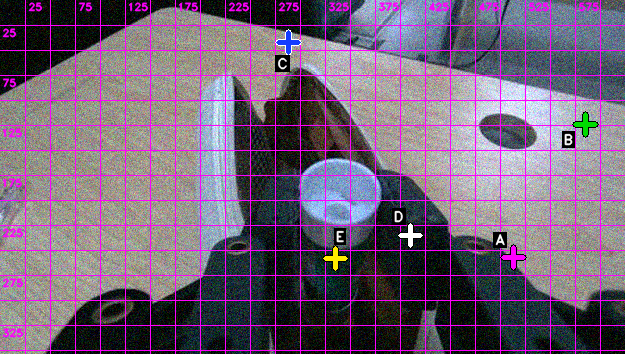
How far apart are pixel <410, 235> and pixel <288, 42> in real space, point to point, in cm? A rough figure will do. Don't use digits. Forty-two centimetres.
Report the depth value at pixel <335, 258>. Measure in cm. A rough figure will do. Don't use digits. Ten centimetres.
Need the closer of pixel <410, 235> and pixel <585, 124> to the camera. Pixel <410, 235>.
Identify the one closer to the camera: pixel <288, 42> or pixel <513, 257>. Pixel <513, 257>.
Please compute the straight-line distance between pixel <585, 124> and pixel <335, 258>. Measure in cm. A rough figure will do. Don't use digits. Thirty-three centimetres.
